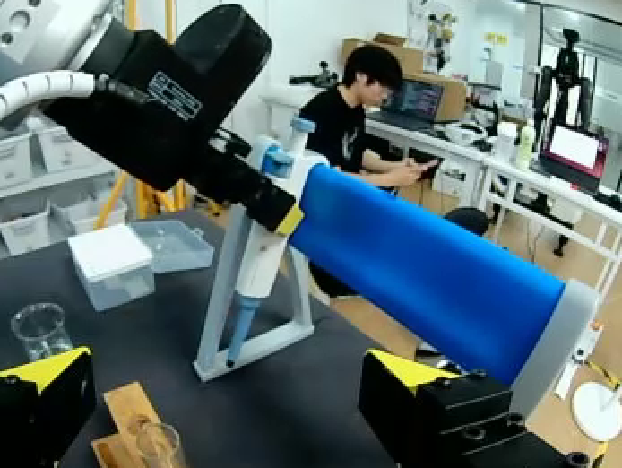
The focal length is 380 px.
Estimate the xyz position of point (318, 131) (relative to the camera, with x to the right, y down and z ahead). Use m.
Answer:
(0.037, -0.413, 1.508)

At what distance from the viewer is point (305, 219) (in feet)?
0.962

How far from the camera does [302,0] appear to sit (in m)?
2.650

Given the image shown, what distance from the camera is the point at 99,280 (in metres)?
0.457

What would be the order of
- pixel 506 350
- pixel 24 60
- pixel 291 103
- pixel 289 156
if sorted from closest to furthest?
1. pixel 24 60
2. pixel 506 350
3. pixel 289 156
4. pixel 291 103

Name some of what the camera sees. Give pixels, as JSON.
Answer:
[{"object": "tube", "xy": [160, 458]}, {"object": "beaker", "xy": [40, 327]}]

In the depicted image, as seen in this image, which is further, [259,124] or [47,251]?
[259,124]

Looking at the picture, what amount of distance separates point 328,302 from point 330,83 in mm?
1407

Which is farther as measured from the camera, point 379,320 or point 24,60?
point 379,320

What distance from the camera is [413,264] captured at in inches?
8.84

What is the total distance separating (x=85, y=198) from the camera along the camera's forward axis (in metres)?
1.837

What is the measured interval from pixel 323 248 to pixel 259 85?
2.694 meters

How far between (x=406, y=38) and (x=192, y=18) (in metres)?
2.474

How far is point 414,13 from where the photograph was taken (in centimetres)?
369.8

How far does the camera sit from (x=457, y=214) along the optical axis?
134.6 centimetres

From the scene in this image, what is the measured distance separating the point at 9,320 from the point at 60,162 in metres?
1.383

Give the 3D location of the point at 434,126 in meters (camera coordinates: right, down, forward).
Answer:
(0.681, -0.557, 1.901)

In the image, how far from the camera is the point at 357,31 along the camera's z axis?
320.4 centimetres
